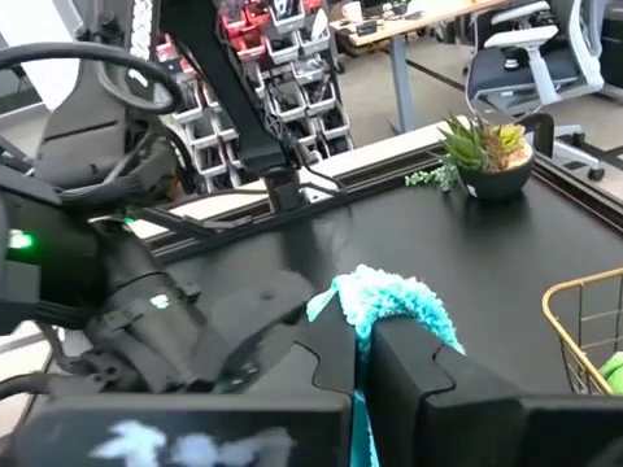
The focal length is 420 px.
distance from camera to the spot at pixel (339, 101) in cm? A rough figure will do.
about 222 centimetres
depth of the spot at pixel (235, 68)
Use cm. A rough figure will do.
about 49 centimetres
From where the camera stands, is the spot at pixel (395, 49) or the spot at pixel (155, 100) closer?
the spot at pixel (155, 100)
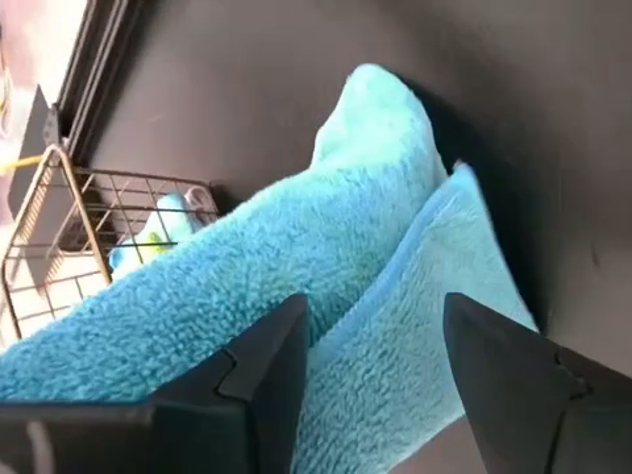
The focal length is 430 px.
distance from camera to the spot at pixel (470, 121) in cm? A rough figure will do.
about 21 centimetres
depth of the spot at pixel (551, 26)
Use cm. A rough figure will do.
about 18 centimetres
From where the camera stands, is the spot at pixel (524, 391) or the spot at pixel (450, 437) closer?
the spot at pixel (524, 391)
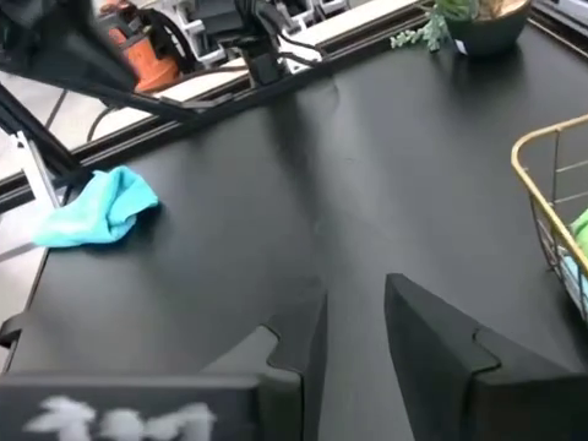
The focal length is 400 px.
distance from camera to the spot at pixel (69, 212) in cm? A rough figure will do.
about 54 centimetres
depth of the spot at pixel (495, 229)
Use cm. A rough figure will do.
about 34 centimetres
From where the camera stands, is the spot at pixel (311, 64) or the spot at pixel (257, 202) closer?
the spot at pixel (257, 202)
